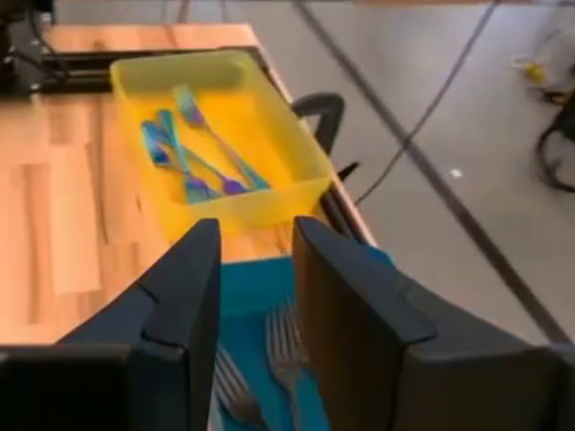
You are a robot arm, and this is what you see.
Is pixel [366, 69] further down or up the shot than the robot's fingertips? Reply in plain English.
Pixel [366, 69] is further up in the shot.

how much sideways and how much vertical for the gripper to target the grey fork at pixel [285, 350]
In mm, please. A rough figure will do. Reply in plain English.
The offset is 51mm to the right and 264mm down.

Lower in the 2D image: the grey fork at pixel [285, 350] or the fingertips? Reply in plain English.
The grey fork at pixel [285, 350] is lower in the 2D image.

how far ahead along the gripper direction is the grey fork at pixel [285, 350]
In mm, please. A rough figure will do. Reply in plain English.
Something like 260mm.

